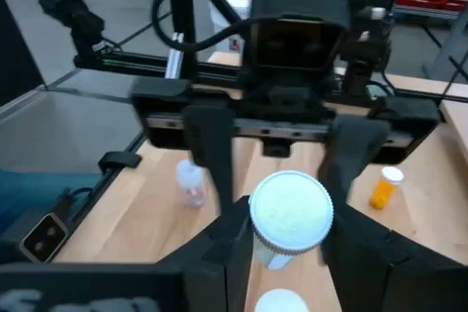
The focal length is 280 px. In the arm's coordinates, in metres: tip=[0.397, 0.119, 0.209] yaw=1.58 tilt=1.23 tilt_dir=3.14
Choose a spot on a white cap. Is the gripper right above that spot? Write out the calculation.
White cap: pixel (292, 212)
Where the gripper would land: (284, 204)
Gap right in the image ≈ 0.001 m
Gap up in the image ≈ -0.014 m
Image right, in the arm's axes = (cos(yaw), sin(yaw)) = (cos(1.58), sin(1.58)) = (-0.009, 1.000)
Image up, in the arm's axes = (-sin(yaw), cos(yaw)) = (-1.000, -0.009)
Move = gap right * image right + gap up * image up = 0.001 * (-0.009, 1.000) + (-0.014) * (-1.000, -0.009) = (0.014, 0.001) m
Goal = tip + move = (0.397, 0.119) + (0.014, 0.001) = (0.411, 0.120) m
Distance to move = sqrt(0.014^2 + 0.001^2) = 0.014 m
Lined up (within 0.02 m)? 0.014 < 0.02, so yes
